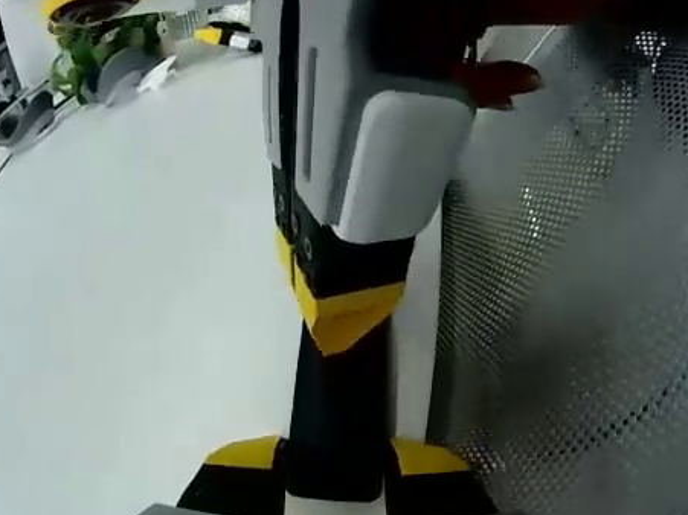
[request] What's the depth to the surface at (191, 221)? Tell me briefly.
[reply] Roughly 20.2 cm.
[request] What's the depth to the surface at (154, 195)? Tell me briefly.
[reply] Roughly 22.3 cm.
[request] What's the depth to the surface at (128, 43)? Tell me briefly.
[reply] Roughly 36.9 cm.
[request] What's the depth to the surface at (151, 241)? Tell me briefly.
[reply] Roughly 19.2 cm.
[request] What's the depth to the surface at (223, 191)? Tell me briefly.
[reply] Roughly 22.0 cm.
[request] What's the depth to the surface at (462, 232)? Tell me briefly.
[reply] Roughly 18.6 cm.
